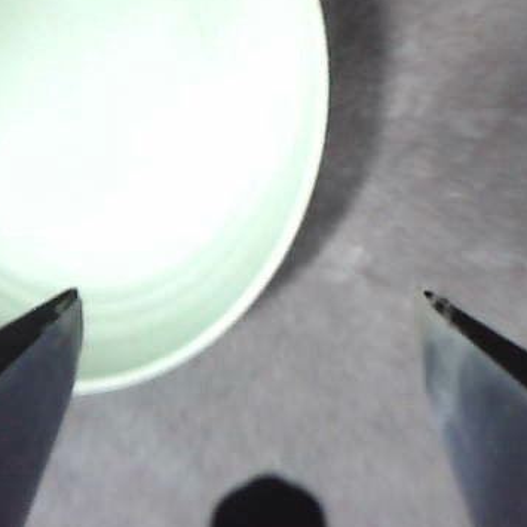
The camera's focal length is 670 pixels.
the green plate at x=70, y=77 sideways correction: left 69 mm
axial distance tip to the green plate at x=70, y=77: 126 mm
